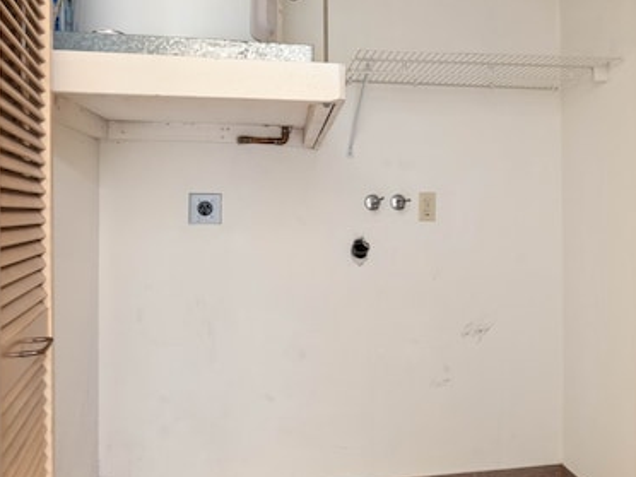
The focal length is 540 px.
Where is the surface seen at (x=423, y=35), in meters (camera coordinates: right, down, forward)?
(0.41, -0.79, 2.02)

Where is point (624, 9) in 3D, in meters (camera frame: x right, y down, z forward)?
(1.02, -0.76, 1.68)

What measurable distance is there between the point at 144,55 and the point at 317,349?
1.22m

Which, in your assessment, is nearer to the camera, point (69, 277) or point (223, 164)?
point (69, 277)

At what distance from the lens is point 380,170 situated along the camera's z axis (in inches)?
79.5

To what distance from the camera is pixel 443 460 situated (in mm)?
2080

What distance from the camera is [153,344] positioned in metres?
1.97

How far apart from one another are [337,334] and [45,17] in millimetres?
1367

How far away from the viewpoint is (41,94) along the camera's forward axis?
116 centimetres

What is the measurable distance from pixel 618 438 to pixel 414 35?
5.33ft

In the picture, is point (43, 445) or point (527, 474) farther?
point (527, 474)

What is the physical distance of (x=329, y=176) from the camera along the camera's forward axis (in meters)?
2.00

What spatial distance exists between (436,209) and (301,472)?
111cm

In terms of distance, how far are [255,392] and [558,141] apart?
60.3 inches

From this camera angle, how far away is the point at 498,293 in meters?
2.08

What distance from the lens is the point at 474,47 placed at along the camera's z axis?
2.04 meters

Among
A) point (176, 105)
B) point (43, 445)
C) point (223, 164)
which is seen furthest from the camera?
point (223, 164)

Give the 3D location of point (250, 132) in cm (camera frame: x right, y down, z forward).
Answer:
(-24, -38, 195)

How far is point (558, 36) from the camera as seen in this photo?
2.06m

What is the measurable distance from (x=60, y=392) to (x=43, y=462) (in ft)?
1.36

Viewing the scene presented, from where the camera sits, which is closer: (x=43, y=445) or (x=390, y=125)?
(x=43, y=445)

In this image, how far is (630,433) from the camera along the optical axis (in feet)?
5.59

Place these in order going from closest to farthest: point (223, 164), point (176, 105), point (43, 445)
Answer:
point (43, 445) → point (176, 105) → point (223, 164)
